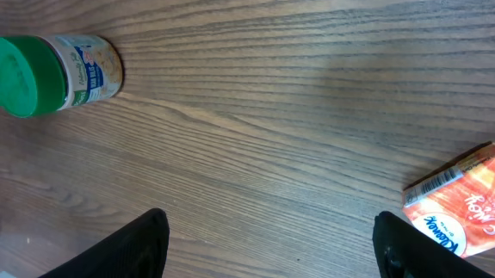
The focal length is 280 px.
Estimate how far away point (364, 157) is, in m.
0.225
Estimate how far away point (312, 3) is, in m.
0.205
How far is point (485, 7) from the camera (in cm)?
17.0
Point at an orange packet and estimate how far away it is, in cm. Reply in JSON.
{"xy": [477, 205], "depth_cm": 18.2}
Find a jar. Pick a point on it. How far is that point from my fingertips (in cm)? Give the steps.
Where the fingertips would meet: pixel (272, 224), depth ≈ 9.5 cm
Jar: pixel (60, 68), depth ≈ 22.5 cm
Ahead = object depth - fingertip depth = 22.5 - 9.5 = 13.0 cm
Right of the fingertips ≈ -17.2 cm
Down from the fingertips ≈ -7.8 cm
Total distance = √(ahead² + right² + down²) = √(13.0² + (-17.2)² + (-7.8)²) = 22.9 cm
